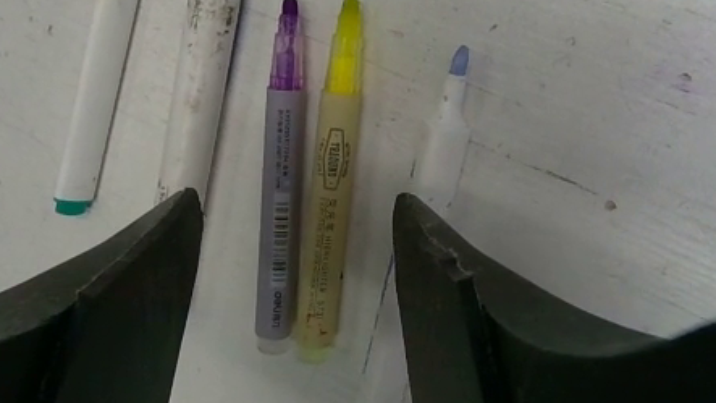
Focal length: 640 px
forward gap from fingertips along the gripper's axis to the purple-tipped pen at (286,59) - 1.8 in
